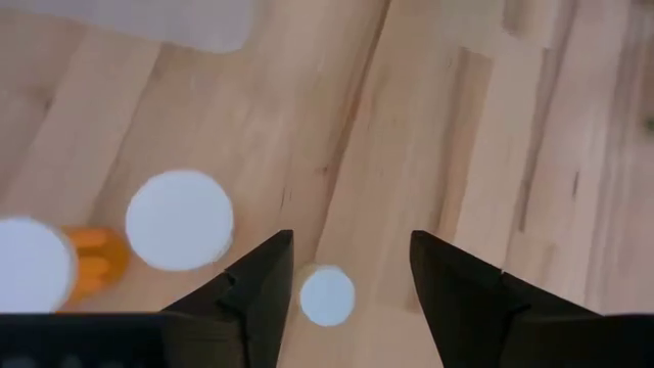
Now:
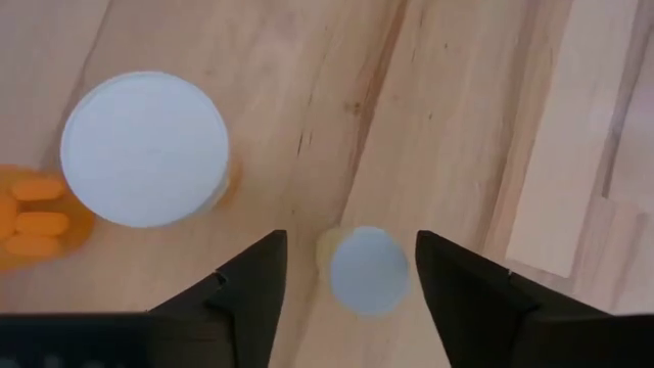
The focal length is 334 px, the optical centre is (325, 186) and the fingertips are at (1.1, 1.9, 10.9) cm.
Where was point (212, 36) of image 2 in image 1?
[214, 121]
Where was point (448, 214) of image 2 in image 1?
[398, 251]
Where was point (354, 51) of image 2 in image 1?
[322, 128]
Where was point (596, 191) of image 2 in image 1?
[514, 227]
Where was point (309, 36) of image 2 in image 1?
[287, 118]
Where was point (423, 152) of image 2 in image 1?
[377, 204]
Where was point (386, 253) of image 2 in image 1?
[340, 286]
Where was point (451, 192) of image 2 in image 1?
[399, 235]
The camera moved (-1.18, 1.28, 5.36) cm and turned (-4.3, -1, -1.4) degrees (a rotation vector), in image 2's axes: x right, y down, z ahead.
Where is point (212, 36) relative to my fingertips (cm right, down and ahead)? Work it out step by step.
Match in image 1: (214, 121)
Lens distortion: small
Without the rotation = (214, 121) rotated by (4.3, 1, 1.4) degrees = (220, 92)
Disparity in y = 92 - 36 = 56 px
Pixels from centre = 92 - 186 = -94 px
Depth = (focal length · move down - pixels from centre · move ahead) / disparity = (334 · 1.28 - (-94) · 5.36) / 56 = (427.52 - (-503.84)) / 56 = 931.36 / 56 = 16.6 cm
Right of the camera ≈ -5.7 cm
Down from the camera ≈ -7.6 cm
From the fingertips = (right, down, depth) - fingertips = (-5.7, -7.6, 16.6) - (1.1, 1.9, 10.9) = (-6.8, -9.5, 5.7) cm
Between the fingers? no
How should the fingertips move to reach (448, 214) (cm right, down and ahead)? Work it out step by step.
Match in image 1: (398, 251)
Lens distortion: small
Without the rotation = (398, 251) rotated by (4.3, 1, 1.4) degrees = (402, 227)
Disparity in x = 402 - 448 = -46 px
Pixels from centre = 402 - 325 = 77 px
Depth = (focal length · move right - pixels from centre · move ahead) / disparity = (334 · (-1.18) - 77 · 5.36) / (-46) = (-394.12 - 412.72) / (-46) = -806.84 / (-46) = 17.5 cm
Right of the camera = (x - centre x) · depth / focal length = (448 - 325) · 17.5 / 334 = 6.4 cm
Down from the camera = (y - centre y) · depth / focal length = (214 - 186) · 17.5 / 334 = 1.5 cm
From the fingertips = (right, down, depth) - fingertips = (6.4, 1.5, 17.5) - (1.1, 1.9, 10.9) = (5.3, -0.4, 6.6) cm
Between the fingers? no
